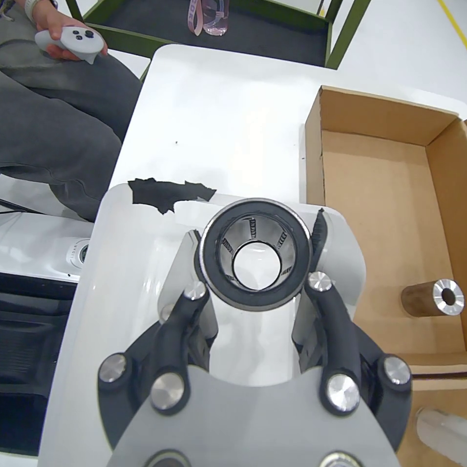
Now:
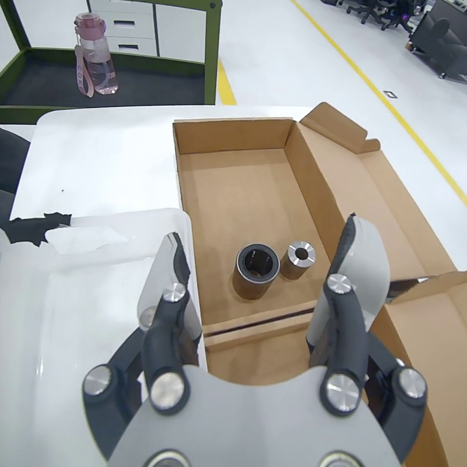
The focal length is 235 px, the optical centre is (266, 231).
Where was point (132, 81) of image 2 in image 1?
[242, 25]
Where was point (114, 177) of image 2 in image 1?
[232, 138]
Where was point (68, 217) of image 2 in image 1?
[212, 192]
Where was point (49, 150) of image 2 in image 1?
[166, 89]
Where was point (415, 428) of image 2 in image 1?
on the gripper
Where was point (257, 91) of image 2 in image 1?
[358, 60]
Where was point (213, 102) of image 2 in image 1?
[335, 67]
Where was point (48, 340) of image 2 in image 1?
[144, 314]
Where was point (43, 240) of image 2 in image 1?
[170, 209]
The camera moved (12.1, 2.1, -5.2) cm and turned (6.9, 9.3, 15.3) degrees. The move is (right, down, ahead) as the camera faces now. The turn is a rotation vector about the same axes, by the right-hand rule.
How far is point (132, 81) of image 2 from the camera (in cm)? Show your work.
Same point in image 1: (242, 25)
Lens distortion: too large to triangulate
Estimated depth ≈ 78.9 cm
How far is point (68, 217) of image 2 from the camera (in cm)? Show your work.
Same point in image 1: (212, 192)
Lens distortion: too large to triangulate
Estimated depth ≈ 22.7 cm
